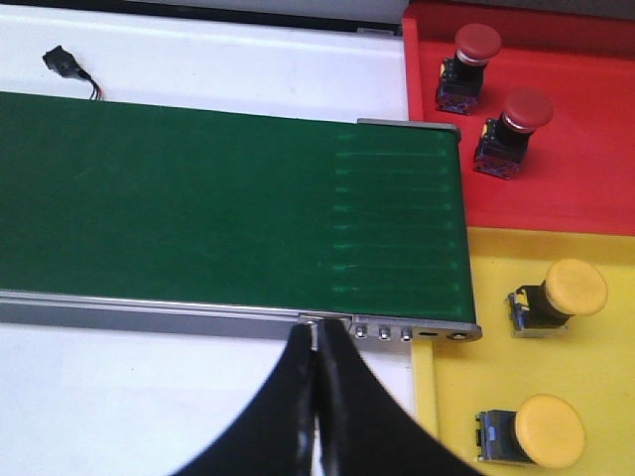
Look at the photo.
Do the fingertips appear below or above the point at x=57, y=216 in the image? Below
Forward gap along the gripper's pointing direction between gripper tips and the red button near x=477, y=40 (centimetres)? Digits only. 33.4
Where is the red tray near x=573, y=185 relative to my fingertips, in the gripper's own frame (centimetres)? right 22.3, down 4.8, forward 32.2
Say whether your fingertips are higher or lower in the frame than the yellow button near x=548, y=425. Higher
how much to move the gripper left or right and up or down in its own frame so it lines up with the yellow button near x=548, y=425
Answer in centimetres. right 12.2, down 12.3
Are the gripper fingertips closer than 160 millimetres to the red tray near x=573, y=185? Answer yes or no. No
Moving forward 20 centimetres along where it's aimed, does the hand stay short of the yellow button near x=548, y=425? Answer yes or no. No
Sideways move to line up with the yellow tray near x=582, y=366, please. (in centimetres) right 19.1
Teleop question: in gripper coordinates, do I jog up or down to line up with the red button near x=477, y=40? up
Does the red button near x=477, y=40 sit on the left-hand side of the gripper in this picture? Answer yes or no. No
